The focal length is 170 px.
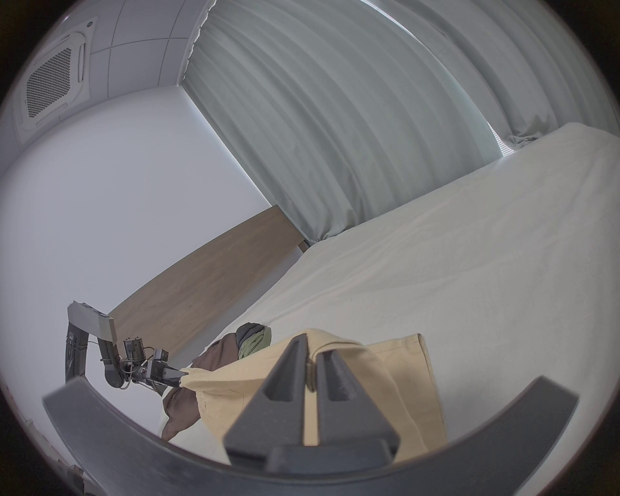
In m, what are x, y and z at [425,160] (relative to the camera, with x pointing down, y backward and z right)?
(-0.452, -0.692, 0.596)

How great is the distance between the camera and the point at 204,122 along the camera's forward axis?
1.26m

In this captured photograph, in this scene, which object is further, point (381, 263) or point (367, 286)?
point (381, 263)

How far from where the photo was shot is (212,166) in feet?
3.96

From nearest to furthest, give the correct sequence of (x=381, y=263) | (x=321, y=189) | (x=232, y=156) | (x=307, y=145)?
(x=381, y=263), (x=307, y=145), (x=321, y=189), (x=232, y=156)

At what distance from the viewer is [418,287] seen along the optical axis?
0.964 ft

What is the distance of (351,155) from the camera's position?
2.917 feet

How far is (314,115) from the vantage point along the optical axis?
2.799 ft

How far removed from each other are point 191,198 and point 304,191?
2.770 ft

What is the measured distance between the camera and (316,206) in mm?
1225

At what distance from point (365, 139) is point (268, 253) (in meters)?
0.98

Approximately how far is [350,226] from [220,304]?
3.226 feet

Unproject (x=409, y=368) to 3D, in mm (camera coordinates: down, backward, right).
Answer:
(157, -169, 131)

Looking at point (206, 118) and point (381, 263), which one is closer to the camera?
point (381, 263)

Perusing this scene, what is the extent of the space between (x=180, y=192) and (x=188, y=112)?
40.88 inches

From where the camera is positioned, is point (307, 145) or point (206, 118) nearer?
point (307, 145)

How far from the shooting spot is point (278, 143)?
1078mm

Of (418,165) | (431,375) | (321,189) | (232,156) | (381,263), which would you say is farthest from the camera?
(232,156)

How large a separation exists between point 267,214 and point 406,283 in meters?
1.19

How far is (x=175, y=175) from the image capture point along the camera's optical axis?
1.00 meters

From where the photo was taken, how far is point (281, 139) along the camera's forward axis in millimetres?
1052

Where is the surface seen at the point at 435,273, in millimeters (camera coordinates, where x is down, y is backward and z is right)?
(51, -292, 259)

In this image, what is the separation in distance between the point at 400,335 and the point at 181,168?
159.6cm
